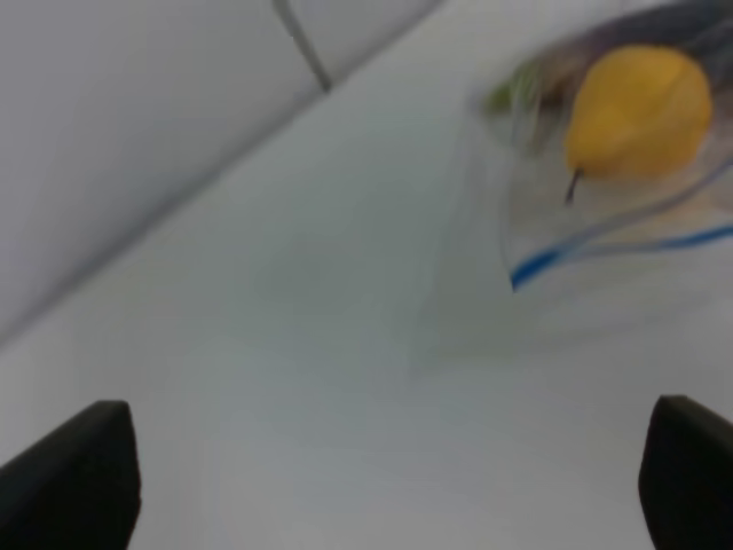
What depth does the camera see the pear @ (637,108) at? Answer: about 14.8 inches
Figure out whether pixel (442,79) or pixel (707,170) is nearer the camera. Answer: pixel (707,170)
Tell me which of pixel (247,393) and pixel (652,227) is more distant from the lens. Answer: pixel (247,393)
